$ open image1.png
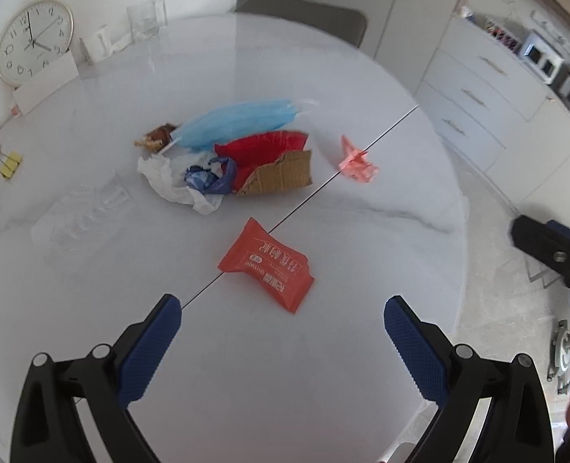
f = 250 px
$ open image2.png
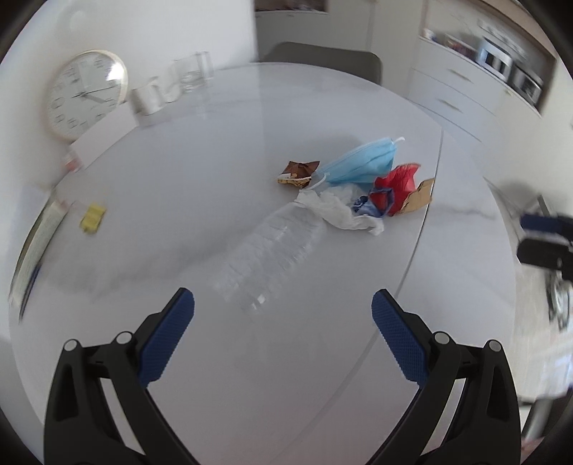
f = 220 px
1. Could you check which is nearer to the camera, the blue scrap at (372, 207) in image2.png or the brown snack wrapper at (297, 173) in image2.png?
The blue scrap.
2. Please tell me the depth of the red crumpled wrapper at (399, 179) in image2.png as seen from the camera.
261 mm.
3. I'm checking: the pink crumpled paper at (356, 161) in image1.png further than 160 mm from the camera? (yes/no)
Yes.
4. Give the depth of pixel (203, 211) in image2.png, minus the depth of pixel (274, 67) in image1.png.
-112 mm.
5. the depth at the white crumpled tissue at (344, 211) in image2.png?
253 mm.
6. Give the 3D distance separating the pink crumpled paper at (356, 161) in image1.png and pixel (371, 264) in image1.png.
123 mm.
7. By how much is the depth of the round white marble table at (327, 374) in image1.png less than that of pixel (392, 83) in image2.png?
1186 mm.
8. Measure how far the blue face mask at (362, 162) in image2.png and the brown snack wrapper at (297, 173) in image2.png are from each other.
90 mm.
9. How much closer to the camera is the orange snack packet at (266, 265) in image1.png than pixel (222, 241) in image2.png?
59 mm.
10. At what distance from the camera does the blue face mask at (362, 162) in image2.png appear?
268 mm.
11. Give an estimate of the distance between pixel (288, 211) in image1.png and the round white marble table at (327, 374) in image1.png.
166 mm.
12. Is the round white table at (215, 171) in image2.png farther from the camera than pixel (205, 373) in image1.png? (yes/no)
Yes.
